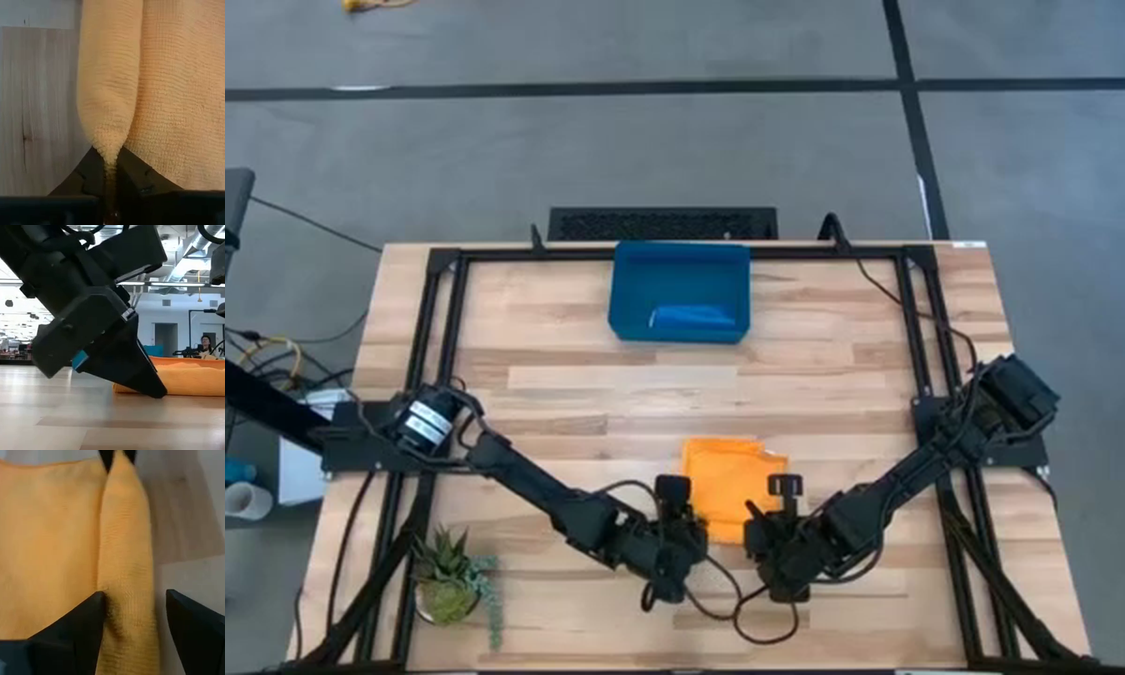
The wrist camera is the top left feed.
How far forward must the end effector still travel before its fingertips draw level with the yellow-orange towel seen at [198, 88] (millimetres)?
About 13 millimetres along the axis.
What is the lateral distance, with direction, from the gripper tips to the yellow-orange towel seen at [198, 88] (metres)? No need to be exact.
That's 0.05 metres to the right.
